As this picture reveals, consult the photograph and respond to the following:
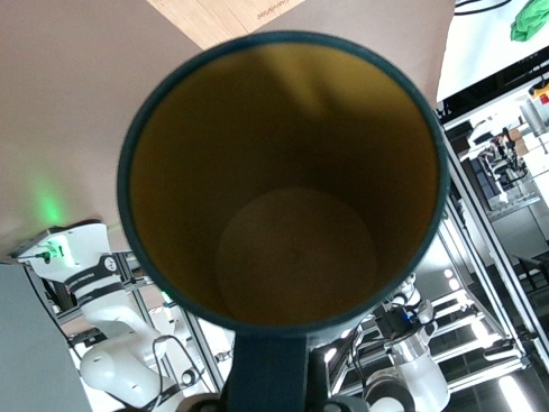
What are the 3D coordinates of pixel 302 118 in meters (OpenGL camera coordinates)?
(0.010, 0.030, -0.152)

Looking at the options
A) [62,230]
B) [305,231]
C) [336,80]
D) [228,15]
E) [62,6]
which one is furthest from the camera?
[62,230]

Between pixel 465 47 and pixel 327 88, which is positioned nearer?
pixel 327 88

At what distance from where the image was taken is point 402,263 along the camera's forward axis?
126 millimetres

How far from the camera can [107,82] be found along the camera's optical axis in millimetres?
607

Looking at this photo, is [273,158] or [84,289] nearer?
[273,158]

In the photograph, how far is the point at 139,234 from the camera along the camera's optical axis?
0.381 ft

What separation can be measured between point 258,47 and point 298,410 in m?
0.098

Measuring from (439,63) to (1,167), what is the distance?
974 mm

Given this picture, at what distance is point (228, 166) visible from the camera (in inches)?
6.67

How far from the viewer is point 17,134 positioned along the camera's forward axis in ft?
2.084

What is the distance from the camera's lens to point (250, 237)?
7.77 inches

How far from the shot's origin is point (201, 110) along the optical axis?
139 mm

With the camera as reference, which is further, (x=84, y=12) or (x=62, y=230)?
(x=62, y=230)

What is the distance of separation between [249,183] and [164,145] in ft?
0.187

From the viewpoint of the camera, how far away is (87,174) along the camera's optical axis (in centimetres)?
84.9

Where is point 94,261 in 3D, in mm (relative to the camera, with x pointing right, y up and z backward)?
(-436, -135, -1087)

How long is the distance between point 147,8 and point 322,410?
0.507 meters

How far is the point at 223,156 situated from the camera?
0.163 metres

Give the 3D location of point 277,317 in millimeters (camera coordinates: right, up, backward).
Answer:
(2, -47, -181)

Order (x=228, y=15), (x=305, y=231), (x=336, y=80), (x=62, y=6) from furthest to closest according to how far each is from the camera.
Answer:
(x=228, y=15) → (x=62, y=6) → (x=305, y=231) → (x=336, y=80)

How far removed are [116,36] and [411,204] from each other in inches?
19.60

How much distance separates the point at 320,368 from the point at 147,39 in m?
0.519
